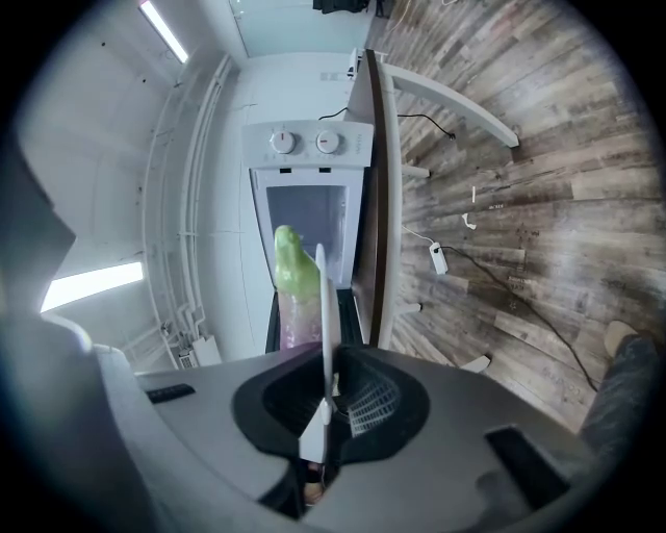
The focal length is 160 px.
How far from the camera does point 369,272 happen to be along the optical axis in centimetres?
35.2

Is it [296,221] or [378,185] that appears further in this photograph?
[296,221]

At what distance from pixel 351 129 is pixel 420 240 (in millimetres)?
1244

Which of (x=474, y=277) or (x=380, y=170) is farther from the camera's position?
(x=474, y=277)

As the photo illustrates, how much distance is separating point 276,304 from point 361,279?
0.796ft

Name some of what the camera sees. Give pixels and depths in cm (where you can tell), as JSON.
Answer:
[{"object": "open microwave", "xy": [307, 157], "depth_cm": 24.7}, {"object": "eggplant", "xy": [297, 286], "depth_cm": 9.4}, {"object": "white plate", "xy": [324, 301]}]

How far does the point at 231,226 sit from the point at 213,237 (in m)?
0.38

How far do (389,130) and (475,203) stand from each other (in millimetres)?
783

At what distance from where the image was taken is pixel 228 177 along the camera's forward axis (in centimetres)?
209.6

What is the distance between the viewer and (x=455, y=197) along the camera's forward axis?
816 mm

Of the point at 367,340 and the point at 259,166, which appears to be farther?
the point at 367,340

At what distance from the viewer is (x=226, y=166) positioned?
2054mm

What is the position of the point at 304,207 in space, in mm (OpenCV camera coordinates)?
(-72, -134, 362)

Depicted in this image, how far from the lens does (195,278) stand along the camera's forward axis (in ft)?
6.27

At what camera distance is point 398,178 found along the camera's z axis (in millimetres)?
308

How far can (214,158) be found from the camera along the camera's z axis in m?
1.99

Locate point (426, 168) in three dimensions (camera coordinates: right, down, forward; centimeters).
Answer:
(73.5, -76.2, 104.0)

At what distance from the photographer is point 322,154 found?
0.807 ft
